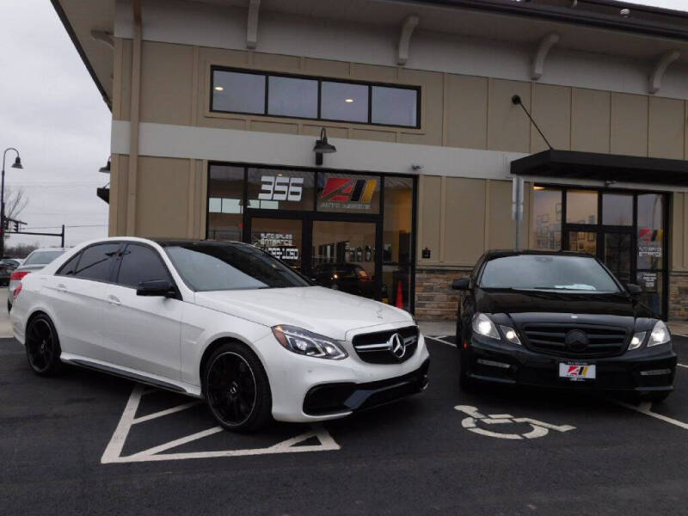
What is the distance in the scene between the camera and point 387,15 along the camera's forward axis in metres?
11.4

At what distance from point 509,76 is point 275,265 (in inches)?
357

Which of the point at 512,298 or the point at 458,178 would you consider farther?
the point at 458,178

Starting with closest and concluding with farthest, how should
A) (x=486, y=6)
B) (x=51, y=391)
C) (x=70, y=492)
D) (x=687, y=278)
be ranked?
(x=70, y=492), (x=51, y=391), (x=486, y=6), (x=687, y=278)

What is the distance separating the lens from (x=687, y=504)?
3135 millimetres

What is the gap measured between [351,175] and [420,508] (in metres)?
9.40

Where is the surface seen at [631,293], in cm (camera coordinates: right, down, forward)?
(318, 39, 607)

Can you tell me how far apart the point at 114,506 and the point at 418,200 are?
983 cm

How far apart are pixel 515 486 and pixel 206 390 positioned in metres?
2.33

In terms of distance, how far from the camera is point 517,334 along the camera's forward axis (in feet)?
16.0

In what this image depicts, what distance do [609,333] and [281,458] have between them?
3025 millimetres

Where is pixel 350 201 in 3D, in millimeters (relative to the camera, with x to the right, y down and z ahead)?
(139, -1212, 11844)

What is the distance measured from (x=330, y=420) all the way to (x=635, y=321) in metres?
2.88

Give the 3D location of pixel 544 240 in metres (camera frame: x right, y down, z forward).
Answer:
(4.66, -0.41, 12.77)

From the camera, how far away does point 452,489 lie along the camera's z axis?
328 cm

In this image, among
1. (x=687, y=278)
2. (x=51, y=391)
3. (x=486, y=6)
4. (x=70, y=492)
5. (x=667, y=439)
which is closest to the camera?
(x=70, y=492)

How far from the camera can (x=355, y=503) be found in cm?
308

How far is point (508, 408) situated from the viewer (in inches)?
198

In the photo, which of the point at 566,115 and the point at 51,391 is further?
the point at 566,115

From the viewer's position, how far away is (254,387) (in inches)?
157

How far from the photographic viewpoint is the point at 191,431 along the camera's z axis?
4238 millimetres

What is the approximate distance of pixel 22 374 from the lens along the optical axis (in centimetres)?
608

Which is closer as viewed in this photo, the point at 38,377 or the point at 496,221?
the point at 38,377
